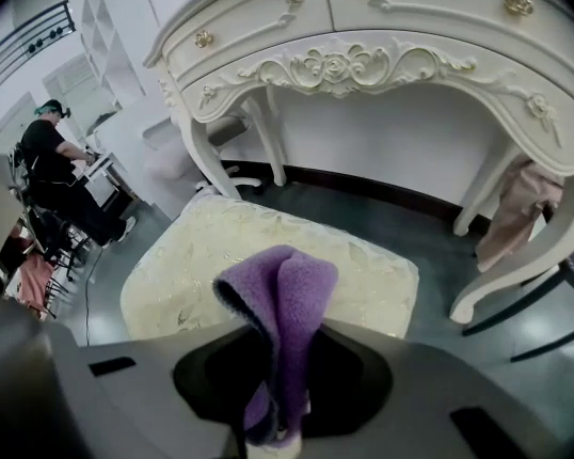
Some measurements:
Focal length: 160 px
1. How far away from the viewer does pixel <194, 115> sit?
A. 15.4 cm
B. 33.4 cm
B.
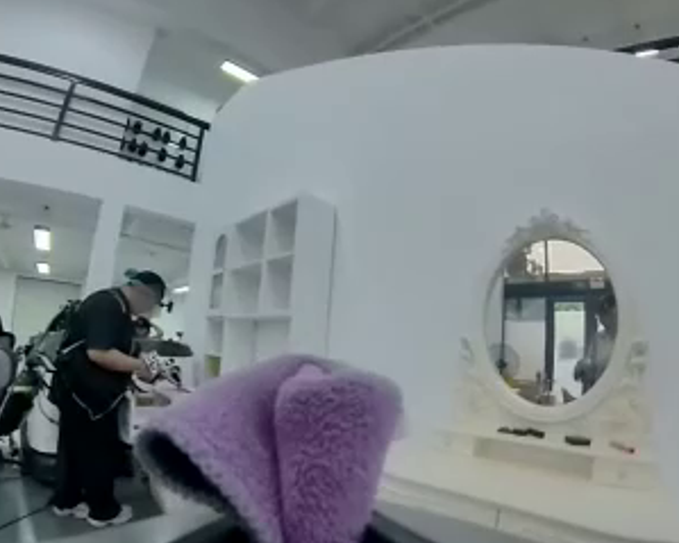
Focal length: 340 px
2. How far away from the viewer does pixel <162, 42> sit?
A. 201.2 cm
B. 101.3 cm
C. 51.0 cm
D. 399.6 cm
D.
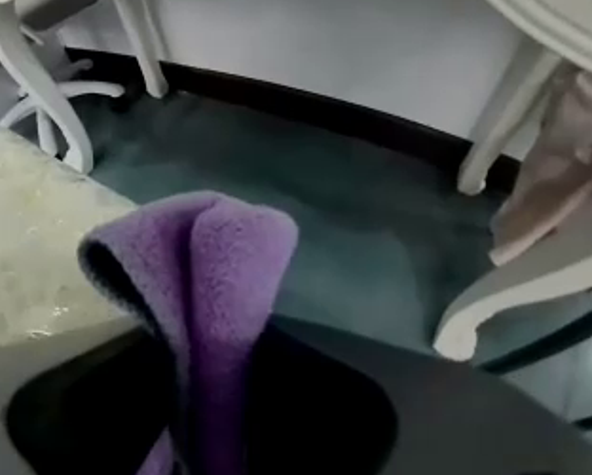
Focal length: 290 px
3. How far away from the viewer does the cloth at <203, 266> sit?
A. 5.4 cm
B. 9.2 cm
B.
